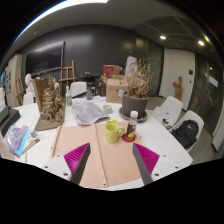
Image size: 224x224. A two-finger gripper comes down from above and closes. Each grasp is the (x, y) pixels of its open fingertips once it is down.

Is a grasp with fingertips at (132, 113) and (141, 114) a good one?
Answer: No

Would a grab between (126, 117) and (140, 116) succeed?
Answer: Yes

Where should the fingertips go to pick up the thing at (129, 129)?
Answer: [[129, 116], [138, 118]]

